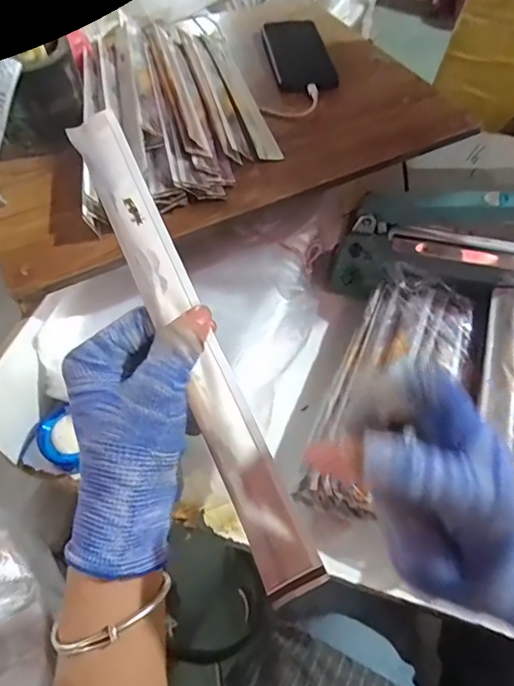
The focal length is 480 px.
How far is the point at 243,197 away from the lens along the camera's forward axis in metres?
0.488

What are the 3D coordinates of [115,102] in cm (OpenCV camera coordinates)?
(-15.6, -26.4, 52.4)

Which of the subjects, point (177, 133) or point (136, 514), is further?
point (177, 133)

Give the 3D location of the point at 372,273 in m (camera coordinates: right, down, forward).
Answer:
(0.140, -0.084, 0.579)

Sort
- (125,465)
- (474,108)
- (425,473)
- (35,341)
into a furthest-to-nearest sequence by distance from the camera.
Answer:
1. (474,108)
2. (35,341)
3. (125,465)
4. (425,473)

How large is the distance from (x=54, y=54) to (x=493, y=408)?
0.545 metres

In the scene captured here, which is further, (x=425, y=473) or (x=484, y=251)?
(x=484, y=251)

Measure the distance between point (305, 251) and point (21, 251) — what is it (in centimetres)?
30.5

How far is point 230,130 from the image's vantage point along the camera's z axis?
1.731ft

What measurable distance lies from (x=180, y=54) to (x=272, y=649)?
690 millimetres

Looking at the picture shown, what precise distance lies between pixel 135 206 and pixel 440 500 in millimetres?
209

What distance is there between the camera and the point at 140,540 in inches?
8.85

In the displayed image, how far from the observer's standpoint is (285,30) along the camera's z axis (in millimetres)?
682

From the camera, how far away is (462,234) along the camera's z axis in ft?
1.818

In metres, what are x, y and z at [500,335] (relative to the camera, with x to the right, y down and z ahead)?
(0.255, -0.008, 0.498)

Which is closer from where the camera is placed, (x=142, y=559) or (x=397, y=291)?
(x=142, y=559)

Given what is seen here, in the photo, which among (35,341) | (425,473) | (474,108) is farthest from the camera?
(474,108)

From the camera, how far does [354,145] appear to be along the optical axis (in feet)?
1.730

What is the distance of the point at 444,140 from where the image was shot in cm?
54.3

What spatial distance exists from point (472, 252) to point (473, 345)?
0.386 feet

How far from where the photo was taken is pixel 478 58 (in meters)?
1.273

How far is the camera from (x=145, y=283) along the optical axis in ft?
0.819

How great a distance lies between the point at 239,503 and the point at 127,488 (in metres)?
0.052
